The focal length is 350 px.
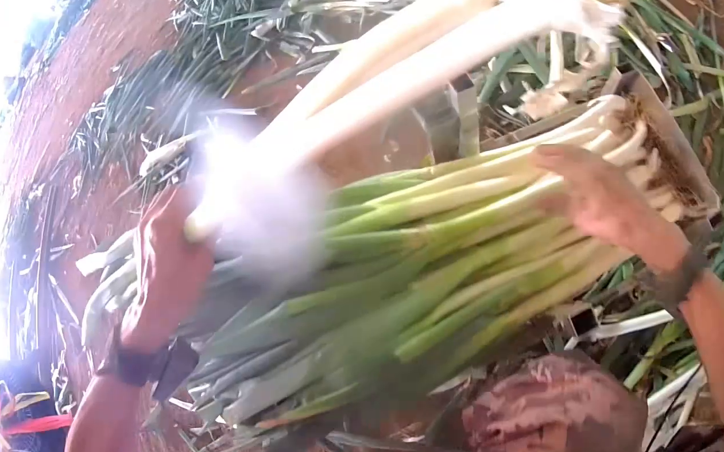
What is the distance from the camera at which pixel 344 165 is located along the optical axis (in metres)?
0.898

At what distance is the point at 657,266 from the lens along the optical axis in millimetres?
236

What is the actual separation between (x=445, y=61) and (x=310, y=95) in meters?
0.098

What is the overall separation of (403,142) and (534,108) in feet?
2.085

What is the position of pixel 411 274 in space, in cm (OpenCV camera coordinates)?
(5.8, 5.8, 41.5)

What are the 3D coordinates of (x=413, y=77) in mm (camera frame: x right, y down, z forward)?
(27, -83, 182)

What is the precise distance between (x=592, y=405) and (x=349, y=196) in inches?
15.12

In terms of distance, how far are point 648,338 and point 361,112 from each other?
798 millimetres

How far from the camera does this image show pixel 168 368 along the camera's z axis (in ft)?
0.968

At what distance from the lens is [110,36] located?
210.2cm

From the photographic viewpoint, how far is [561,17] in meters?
0.137

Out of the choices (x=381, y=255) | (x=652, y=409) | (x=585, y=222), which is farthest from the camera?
(x=652, y=409)

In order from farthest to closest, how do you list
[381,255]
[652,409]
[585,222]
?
[652,409] > [381,255] > [585,222]

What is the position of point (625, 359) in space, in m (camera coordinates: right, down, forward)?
(0.557, 0.283, 0.556)

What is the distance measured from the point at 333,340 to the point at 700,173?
1.947 feet

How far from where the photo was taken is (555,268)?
42.0cm

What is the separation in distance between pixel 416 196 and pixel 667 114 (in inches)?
16.66

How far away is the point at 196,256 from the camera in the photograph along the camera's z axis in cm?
29.7

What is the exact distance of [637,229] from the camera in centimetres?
25.2

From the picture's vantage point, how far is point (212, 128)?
111.6 cm

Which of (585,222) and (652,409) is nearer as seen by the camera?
(585,222)
